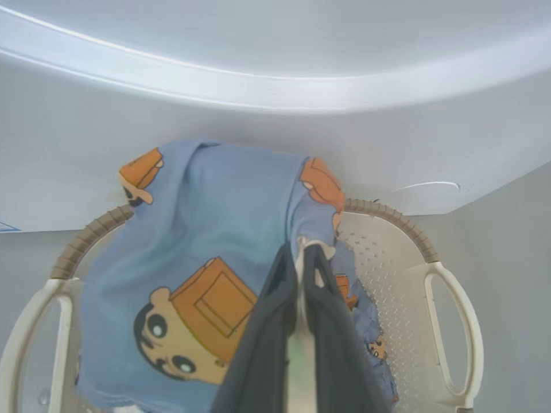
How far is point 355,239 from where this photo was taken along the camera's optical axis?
27.9 cm

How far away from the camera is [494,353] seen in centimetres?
34.9

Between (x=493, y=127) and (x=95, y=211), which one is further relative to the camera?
(x=95, y=211)

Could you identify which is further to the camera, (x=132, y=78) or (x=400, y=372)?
(x=400, y=372)

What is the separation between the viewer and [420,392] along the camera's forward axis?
0.750 feet

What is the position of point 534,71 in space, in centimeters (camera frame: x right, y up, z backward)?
(14.3, 7.5, -13.7)

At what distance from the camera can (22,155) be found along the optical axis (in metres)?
0.168

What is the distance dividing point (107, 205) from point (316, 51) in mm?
208

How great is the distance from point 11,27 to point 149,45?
4.8 centimetres

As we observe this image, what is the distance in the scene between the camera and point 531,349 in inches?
14.06

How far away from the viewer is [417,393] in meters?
0.232

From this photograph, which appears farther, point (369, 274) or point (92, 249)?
point (369, 274)

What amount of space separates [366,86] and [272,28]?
0.210 feet

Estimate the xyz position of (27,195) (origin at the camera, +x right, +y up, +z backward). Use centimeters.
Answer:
(-17.6, 0.8, -21.5)

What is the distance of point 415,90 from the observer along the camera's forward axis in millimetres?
158

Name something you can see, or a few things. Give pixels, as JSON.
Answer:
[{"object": "light blue garment", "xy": [200, 229]}]

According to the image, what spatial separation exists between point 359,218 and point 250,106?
147 millimetres

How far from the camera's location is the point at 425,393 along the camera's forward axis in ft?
0.734
